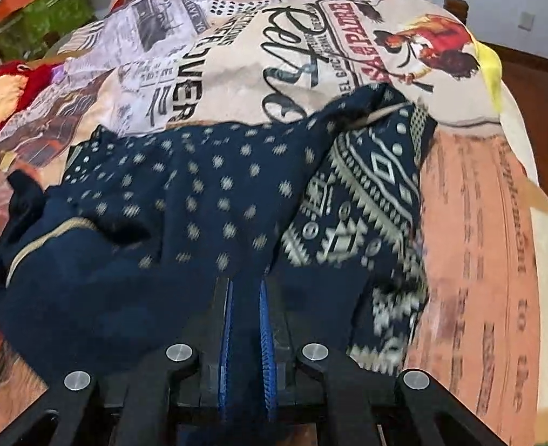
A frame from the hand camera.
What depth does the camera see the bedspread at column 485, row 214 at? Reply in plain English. 9 in.
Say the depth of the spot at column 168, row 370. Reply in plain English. Approximately 3 in.
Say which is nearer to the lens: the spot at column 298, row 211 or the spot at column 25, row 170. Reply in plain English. The spot at column 298, row 211, by the look of it.
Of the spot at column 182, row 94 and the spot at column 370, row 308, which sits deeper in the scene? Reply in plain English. It's the spot at column 182, row 94.
